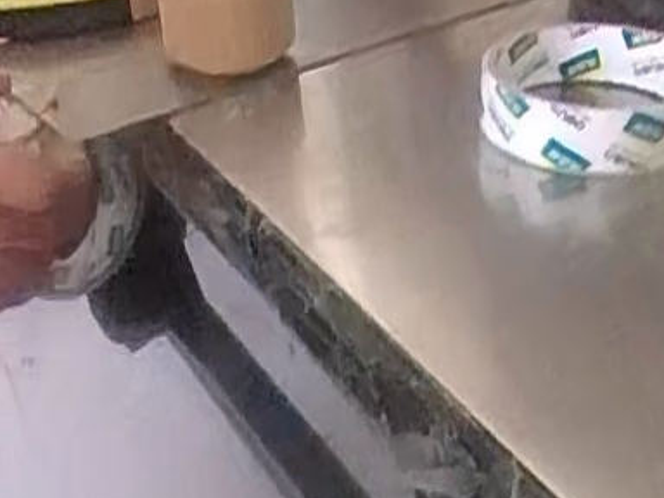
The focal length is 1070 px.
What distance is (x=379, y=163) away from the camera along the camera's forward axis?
63.5cm

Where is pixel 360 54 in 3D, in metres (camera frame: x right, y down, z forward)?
(0.013, -0.091, 0.498)

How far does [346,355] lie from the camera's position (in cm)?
36.6

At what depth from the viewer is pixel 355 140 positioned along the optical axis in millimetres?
594

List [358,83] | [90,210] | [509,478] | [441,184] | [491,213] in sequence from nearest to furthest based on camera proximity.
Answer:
[509,478], [491,213], [90,210], [358,83], [441,184]

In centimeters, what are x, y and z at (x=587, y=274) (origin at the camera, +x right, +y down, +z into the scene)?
(10.6, 1.0, 44.2)

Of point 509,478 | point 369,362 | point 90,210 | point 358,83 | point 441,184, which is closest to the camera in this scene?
point 509,478

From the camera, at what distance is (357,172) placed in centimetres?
63.3

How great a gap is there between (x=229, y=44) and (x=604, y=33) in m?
0.200

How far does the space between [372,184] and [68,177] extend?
9.81 inches

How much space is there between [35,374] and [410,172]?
0.365m

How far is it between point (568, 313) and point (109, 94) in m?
0.245

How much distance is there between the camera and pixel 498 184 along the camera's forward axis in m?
0.403

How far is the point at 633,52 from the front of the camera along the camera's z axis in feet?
1.399

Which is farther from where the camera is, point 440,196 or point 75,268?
point 440,196

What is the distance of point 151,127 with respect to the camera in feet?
1.503

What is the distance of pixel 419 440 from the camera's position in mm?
335

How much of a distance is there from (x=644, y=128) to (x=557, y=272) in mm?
89

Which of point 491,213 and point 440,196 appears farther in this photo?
point 440,196

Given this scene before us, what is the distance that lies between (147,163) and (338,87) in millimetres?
101

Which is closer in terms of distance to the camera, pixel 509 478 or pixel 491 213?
pixel 509 478

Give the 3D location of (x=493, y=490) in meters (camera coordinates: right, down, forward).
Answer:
(0.047, 0.070, 0.307)

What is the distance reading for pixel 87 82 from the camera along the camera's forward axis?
0.517 metres
